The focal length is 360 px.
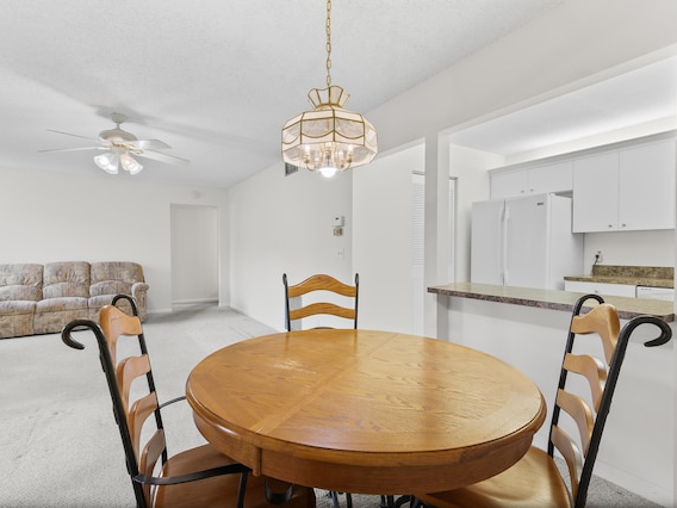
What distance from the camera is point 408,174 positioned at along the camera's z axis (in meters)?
3.80

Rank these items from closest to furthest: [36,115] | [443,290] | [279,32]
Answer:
[279,32], [443,290], [36,115]

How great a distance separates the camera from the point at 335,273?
3.74m

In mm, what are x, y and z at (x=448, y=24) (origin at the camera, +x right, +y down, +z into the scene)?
(596, -1248, 1970)

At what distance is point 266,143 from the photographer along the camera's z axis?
13.3 ft

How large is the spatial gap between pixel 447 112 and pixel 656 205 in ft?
7.66

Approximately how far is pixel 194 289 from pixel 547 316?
7035mm

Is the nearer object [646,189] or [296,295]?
[296,295]

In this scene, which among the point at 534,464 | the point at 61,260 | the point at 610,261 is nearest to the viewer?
the point at 534,464

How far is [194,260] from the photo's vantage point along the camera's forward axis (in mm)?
7588

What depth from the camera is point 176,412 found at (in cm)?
247

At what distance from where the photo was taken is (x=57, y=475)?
1.74 m

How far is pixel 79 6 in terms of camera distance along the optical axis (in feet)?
5.64

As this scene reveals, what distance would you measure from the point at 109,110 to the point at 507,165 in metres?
4.44

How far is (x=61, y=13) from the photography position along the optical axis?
5.78 feet

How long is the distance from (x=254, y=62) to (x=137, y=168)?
5.80 ft

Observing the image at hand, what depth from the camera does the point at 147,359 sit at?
1.20m

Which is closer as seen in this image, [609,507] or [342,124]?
[342,124]

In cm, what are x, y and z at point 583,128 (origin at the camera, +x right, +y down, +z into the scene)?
(244, -126, 369)

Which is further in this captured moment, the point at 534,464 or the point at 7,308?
the point at 7,308

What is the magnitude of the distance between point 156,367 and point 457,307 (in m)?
2.80

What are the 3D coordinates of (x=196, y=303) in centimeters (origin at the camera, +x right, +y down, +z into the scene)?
(-305, 106, 747)

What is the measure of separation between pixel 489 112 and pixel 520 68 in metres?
0.26
